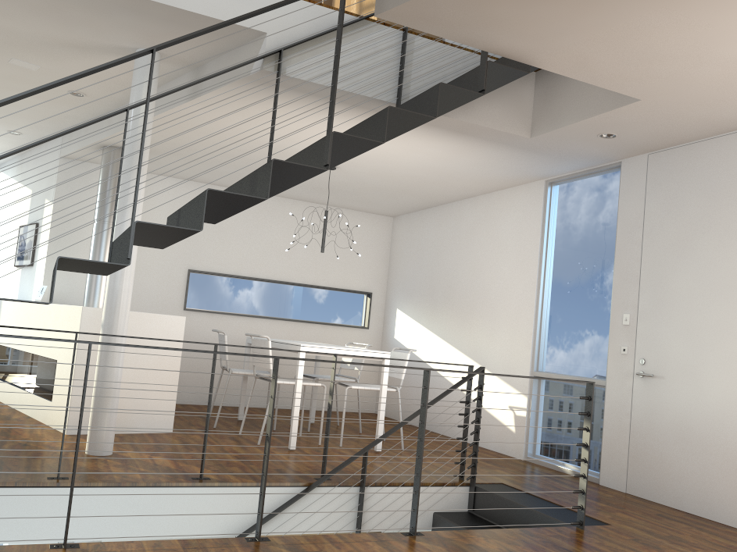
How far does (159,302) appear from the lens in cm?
670

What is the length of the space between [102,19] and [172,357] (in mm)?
2324

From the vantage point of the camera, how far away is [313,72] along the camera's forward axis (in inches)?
152

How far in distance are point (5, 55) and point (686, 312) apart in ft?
14.9

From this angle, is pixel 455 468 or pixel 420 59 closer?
pixel 420 59

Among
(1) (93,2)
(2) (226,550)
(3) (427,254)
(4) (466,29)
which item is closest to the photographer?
(2) (226,550)

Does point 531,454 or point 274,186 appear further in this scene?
point 531,454

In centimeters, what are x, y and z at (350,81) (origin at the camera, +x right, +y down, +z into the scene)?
(-10, -111, 396)

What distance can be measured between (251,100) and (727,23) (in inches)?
103

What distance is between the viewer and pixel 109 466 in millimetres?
3683

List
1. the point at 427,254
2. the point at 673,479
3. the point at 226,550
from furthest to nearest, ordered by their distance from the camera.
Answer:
1. the point at 427,254
2. the point at 673,479
3. the point at 226,550

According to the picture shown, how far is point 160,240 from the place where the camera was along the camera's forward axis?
3.08 metres

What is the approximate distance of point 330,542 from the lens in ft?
8.93

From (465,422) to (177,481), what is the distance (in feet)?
5.83

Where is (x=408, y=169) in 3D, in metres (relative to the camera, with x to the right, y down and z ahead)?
(0.32, -0.86, 5.61)

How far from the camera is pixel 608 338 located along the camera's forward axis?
15.6 feet

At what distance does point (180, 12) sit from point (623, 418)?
3.58m

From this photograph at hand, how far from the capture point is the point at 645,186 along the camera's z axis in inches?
179

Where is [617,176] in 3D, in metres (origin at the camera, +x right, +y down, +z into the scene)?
(1.75, -0.70, 4.89)

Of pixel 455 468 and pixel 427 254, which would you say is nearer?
pixel 455 468

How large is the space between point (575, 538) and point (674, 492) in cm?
123

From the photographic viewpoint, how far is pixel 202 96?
428 cm

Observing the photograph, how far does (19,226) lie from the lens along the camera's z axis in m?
7.08
